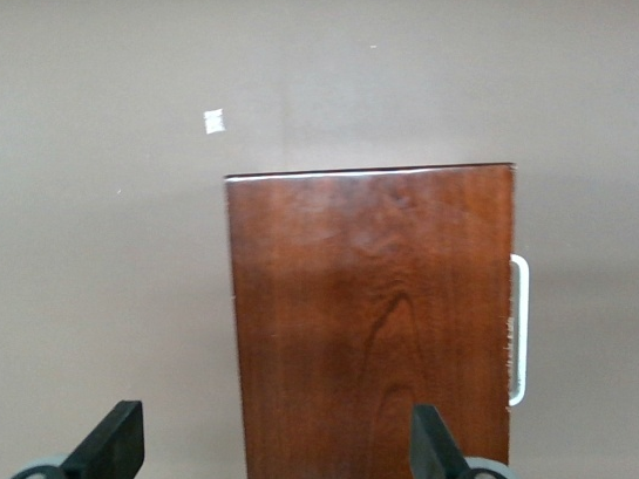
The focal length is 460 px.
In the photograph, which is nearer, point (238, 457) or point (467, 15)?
point (467, 15)

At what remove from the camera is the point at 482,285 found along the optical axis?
1.351 ft

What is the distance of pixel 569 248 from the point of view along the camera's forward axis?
0.614m

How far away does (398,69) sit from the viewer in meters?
0.586

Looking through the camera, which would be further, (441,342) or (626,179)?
(626,179)

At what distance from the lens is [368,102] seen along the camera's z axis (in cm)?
59.3

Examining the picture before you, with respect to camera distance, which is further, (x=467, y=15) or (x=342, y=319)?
(x=467, y=15)

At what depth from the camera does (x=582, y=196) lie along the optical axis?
1.982 ft

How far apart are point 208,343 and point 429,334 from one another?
0.350m

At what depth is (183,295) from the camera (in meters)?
0.636

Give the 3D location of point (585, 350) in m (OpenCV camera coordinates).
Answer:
(0.369, 0.155, 0.633)

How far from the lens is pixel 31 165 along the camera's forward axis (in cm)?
61.4

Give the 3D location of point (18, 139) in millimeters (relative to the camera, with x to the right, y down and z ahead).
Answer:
(-415, -137, 610)

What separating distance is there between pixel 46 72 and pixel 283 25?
0.324 meters

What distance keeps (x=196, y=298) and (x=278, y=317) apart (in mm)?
254

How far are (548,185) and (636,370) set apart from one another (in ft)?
0.952

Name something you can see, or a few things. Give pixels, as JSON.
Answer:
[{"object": "handle", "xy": [517, 329]}]

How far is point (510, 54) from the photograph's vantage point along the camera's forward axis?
1.905 feet
